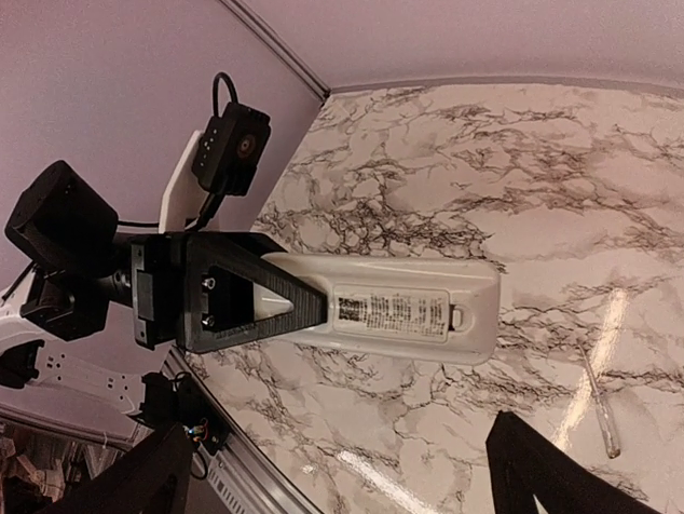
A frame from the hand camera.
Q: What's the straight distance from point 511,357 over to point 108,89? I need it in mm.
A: 802 millimetres
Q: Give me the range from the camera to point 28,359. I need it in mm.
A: 362 millimetres
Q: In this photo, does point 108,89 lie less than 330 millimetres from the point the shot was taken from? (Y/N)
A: N
